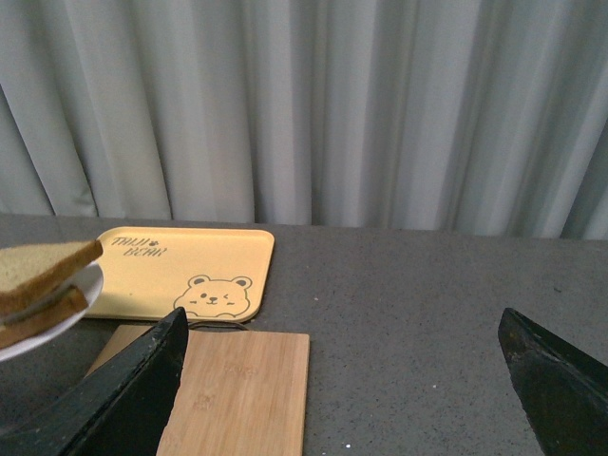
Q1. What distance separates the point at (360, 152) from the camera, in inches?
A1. Estimated at 25.5 inches.

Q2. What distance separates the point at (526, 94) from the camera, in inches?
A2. Estimated at 22.8 inches.

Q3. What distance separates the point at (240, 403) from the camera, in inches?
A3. Estimated at 14.7 inches.

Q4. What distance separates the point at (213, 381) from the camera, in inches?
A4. Estimated at 15.7 inches.

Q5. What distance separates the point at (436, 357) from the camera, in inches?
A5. Estimated at 17.4 inches.

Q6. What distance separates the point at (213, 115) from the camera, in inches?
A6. Estimated at 24.2 inches.

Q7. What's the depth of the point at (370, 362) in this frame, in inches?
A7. About 17.2 inches from the camera.

